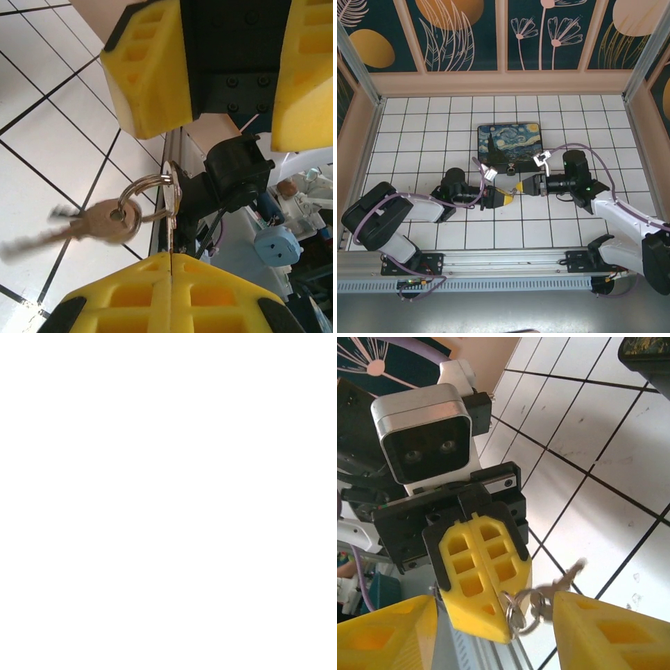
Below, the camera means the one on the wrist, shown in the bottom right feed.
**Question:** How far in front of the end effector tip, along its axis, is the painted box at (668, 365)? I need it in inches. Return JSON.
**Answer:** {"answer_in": 4.9}

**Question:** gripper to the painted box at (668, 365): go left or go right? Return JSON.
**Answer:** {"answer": "right"}

